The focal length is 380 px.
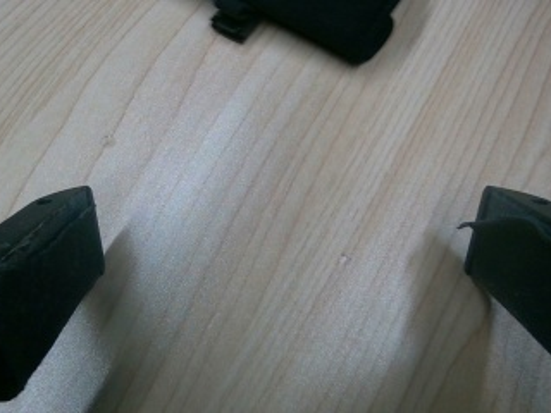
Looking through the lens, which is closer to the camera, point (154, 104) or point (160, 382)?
point (160, 382)

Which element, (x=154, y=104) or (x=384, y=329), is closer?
(x=384, y=329)

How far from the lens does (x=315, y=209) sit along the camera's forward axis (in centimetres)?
10.3

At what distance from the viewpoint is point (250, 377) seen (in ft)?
0.281

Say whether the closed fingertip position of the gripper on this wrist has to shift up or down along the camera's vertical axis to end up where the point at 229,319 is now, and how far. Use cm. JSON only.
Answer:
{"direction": "down", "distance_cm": 2.5}

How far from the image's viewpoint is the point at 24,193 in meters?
0.100

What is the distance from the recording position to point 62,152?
0.346 feet

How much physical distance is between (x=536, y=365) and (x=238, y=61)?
11.7 cm

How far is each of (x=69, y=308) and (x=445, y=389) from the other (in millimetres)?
83

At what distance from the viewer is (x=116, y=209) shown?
0.100m

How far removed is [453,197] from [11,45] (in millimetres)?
148

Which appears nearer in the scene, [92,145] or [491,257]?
[491,257]

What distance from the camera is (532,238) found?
68 mm

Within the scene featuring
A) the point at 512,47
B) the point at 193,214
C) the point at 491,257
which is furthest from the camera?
the point at 512,47

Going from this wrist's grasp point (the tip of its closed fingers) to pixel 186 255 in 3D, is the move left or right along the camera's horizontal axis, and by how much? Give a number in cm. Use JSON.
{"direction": "left", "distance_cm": 2.7}

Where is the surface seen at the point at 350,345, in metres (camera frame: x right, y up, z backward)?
(0.018, -0.033, -0.090)

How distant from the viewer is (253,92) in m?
0.117

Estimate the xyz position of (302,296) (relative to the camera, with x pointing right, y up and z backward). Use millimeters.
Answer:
(6, -22, -94)

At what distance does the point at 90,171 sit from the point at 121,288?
36 mm

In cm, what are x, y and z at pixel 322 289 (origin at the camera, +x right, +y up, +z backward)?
(1.2, -2.1, -9.4)

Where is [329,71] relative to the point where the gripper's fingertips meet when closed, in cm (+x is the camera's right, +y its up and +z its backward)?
(1.3, 4.6, -1.0)

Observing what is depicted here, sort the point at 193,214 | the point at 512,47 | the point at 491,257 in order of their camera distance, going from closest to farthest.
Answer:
the point at 491,257, the point at 193,214, the point at 512,47

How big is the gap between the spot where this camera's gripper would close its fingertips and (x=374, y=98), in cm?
4.5

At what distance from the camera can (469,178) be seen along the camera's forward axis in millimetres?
109

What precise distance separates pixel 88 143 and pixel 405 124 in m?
0.095

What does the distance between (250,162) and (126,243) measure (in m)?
0.040

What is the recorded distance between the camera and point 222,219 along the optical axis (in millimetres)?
100
